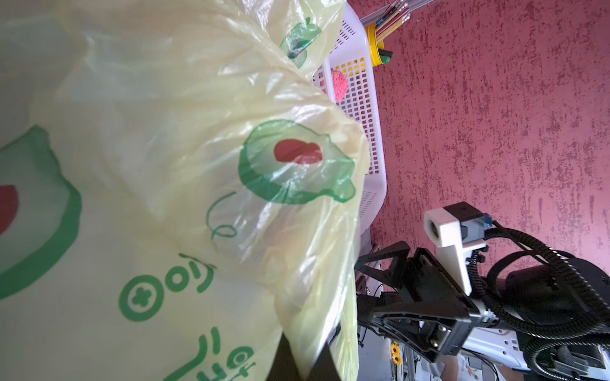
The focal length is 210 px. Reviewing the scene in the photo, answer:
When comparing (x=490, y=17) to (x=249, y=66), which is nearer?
(x=249, y=66)

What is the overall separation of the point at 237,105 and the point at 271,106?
0.037ft

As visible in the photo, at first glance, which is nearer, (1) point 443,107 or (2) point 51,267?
(2) point 51,267

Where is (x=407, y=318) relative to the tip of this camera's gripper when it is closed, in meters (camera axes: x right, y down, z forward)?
(0.105, 0.071, 0.119)

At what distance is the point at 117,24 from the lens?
0.204 ft

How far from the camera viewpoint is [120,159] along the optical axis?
0.063 metres

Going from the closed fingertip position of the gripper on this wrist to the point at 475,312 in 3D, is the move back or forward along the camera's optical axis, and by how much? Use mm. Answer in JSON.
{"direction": "forward", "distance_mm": 103}

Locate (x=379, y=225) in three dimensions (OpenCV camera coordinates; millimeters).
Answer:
(289, 128, 803)

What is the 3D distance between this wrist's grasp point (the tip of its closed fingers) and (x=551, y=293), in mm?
258

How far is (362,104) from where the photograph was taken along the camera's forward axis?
508 millimetres

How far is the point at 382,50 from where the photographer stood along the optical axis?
1.812 ft

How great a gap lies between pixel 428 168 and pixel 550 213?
1.000 feet

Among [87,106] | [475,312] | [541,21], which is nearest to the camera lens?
[87,106]

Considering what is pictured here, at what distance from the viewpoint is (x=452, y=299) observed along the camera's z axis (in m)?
0.212

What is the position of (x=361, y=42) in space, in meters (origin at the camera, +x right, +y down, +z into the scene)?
(0.131, -0.307, 0.479)

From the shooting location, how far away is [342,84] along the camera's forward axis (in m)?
0.455

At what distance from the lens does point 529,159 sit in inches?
22.55

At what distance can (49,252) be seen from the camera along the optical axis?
0.066 m

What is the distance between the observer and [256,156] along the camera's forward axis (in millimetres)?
69

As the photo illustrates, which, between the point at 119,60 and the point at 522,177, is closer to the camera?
the point at 119,60

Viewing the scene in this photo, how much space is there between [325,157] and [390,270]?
0.279 meters

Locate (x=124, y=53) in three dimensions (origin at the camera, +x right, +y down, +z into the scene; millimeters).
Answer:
(-51, -36, 61)

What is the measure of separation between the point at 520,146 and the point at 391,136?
33.4 centimetres

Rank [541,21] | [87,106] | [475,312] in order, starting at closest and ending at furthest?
1. [87,106]
2. [475,312]
3. [541,21]

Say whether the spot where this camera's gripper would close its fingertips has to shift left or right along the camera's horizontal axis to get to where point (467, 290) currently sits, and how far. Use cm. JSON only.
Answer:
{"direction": "right", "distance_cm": 17.4}

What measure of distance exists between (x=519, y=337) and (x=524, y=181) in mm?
532

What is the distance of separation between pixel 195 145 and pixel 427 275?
0.285 metres
